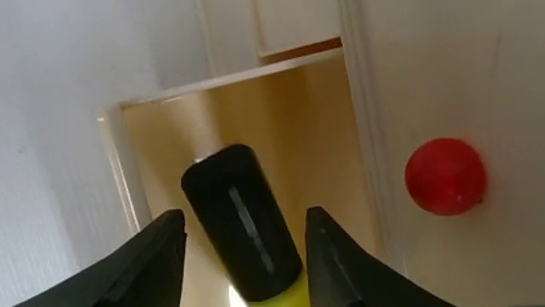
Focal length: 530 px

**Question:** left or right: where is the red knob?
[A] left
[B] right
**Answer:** [B] right

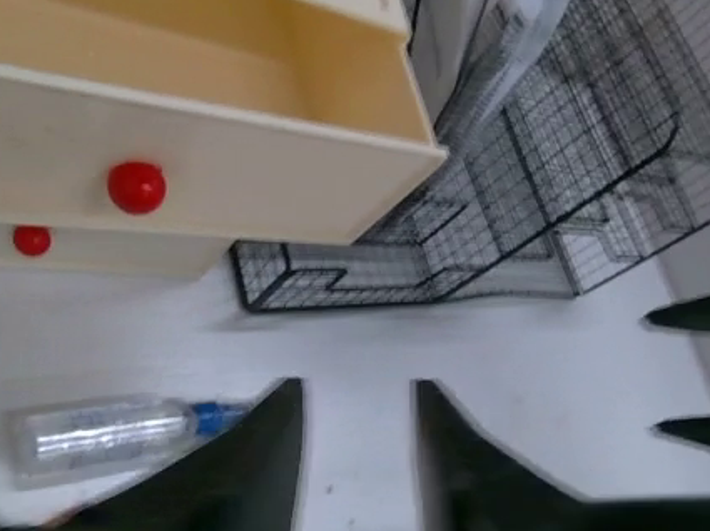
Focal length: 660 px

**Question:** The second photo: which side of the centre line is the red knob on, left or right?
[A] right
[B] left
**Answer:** [B] left

